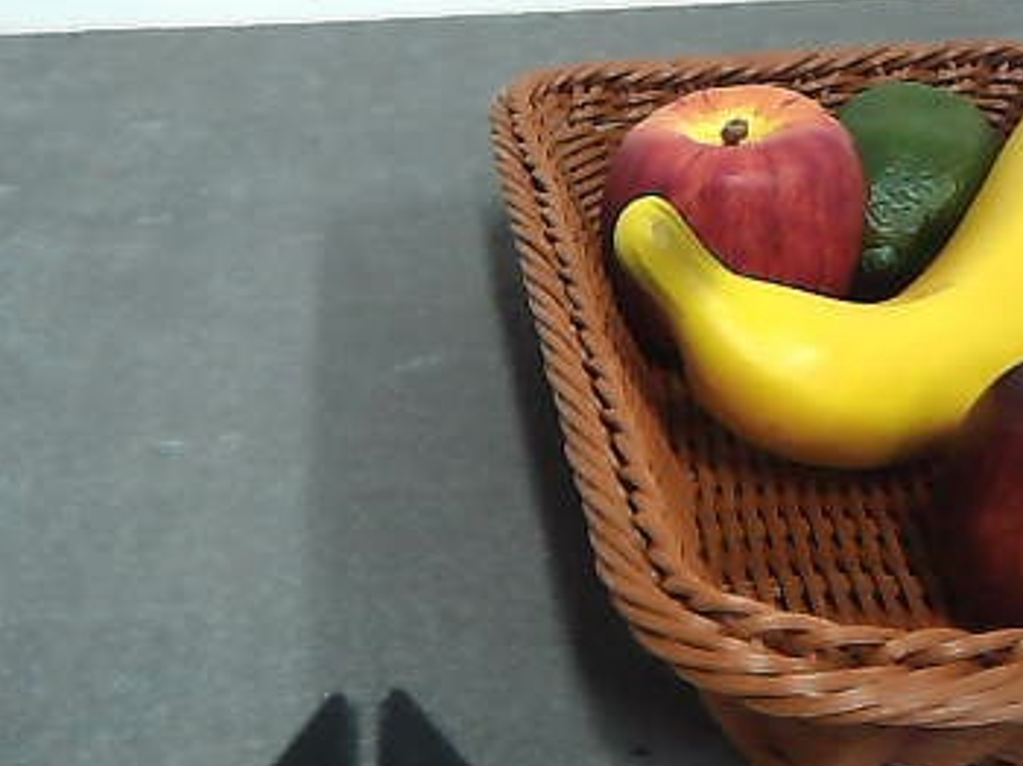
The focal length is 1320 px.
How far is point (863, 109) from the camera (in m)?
0.393
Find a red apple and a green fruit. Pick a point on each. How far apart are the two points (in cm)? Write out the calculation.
Red apple: at (752, 162), depth ≈ 33.4 cm
Green fruit: at (928, 147), depth ≈ 37.7 cm
Gap in the image plane ≈ 6.3 cm
Depth gap = 37.7 − 33.4 = 4.3 cm
Straight-line distance = √(gap in the image plane² + depth gap²) = √(6.3² + 4.3²) = 7.6 cm
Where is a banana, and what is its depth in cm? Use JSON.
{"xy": [825, 381], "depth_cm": 29.5}
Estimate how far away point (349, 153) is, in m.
0.543
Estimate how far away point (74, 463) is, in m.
0.362
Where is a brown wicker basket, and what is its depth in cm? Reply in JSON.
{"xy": [778, 580], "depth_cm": 29.9}
